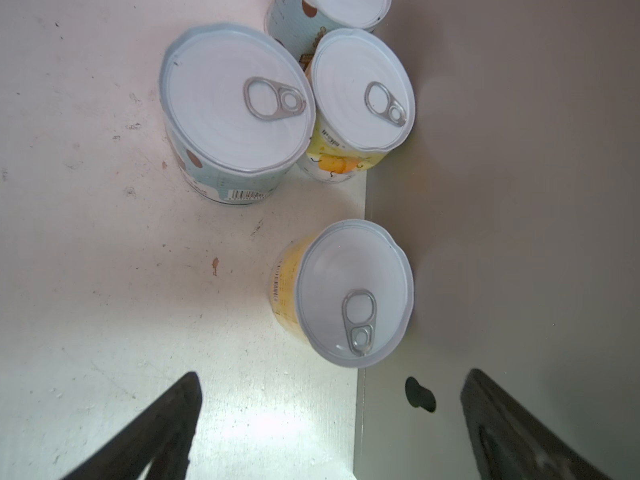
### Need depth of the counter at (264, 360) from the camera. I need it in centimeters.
about 18.4 cm

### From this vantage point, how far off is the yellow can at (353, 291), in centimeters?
about 14.7 cm

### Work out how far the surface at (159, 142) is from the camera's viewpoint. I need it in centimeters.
about 17.3 cm

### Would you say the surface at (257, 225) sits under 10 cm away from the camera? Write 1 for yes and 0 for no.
0

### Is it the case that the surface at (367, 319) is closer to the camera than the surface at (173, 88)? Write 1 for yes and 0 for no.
0

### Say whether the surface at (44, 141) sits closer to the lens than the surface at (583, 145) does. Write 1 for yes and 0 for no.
0

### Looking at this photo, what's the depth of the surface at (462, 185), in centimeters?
about 13.9 cm

